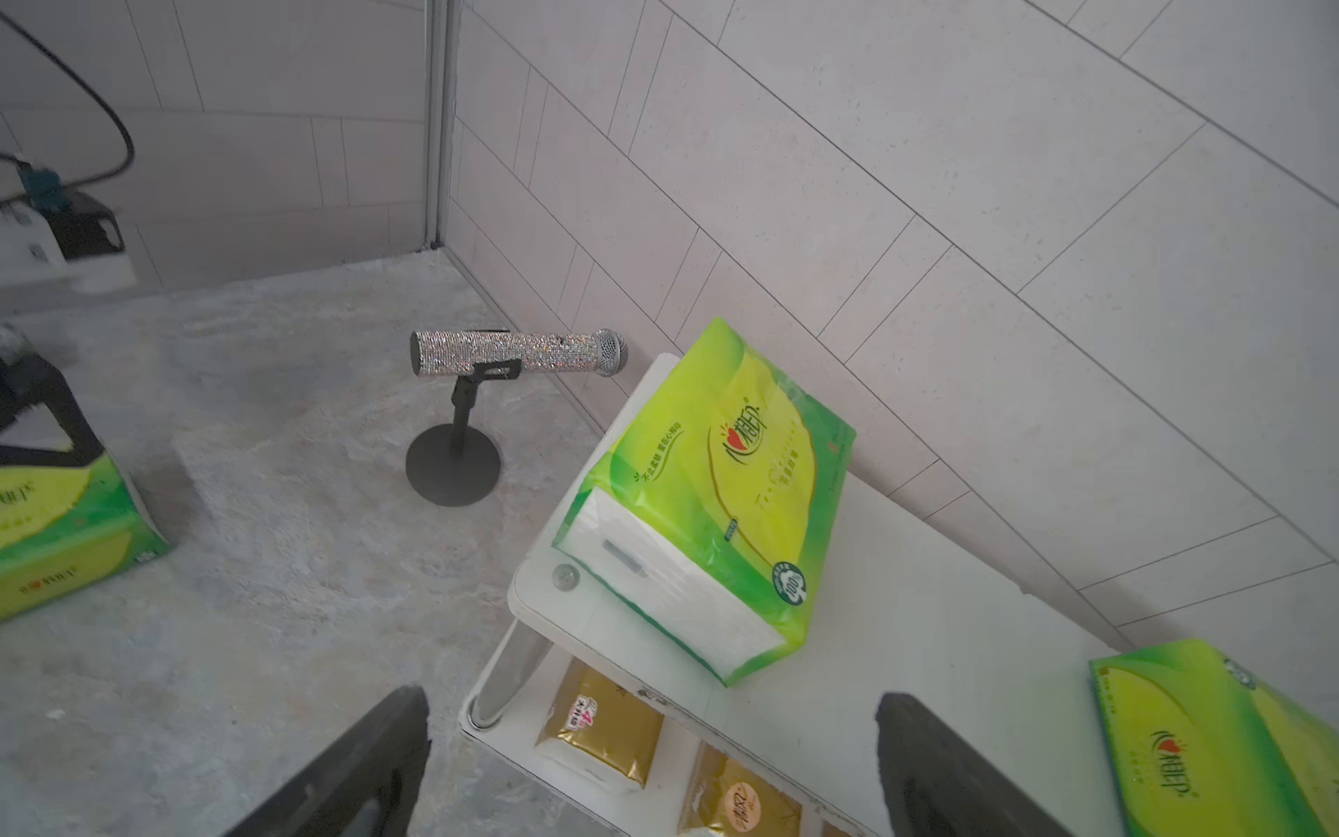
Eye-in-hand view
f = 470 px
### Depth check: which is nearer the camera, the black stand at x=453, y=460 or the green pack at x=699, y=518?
the green pack

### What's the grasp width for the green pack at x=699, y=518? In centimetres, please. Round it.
~9 centimetres

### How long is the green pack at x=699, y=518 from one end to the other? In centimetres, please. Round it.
~13 centimetres

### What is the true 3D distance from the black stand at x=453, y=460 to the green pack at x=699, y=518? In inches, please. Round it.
~20 inches

